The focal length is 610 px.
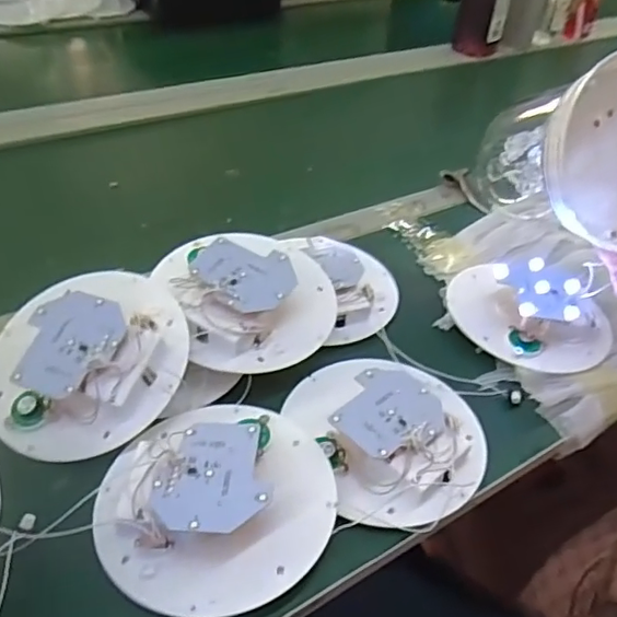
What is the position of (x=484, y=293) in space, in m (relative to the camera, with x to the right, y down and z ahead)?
(0.163, -0.013, 0.569)

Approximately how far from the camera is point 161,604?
34.2 centimetres

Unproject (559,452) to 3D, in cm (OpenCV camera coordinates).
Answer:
(19.9, 11.4, 47.2)

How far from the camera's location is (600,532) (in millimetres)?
599

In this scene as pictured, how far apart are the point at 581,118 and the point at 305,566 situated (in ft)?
1.301

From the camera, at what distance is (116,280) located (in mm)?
475

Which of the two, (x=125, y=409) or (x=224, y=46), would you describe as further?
(x=224, y=46)

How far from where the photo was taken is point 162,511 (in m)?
0.359

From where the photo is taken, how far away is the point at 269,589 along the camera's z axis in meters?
0.349

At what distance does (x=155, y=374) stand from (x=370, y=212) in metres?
0.347

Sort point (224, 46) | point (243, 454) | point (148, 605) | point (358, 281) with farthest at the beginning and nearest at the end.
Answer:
point (224, 46), point (358, 281), point (243, 454), point (148, 605)

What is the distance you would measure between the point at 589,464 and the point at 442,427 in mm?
517

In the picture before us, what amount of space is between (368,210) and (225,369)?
0.993 feet

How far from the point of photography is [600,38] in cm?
113.7

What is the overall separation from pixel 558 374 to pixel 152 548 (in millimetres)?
352

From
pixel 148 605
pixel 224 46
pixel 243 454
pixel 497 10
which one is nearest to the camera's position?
pixel 148 605

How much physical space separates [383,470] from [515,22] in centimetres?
93.8

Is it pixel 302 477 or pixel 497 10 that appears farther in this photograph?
pixel 497 10

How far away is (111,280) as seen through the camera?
1.554 feet

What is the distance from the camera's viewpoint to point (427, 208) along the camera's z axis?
0.702 meters

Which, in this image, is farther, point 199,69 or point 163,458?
point 199,69

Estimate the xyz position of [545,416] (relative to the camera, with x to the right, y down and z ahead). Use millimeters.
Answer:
(189, 86, 478)

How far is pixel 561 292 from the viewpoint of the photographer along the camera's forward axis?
1.814 feet
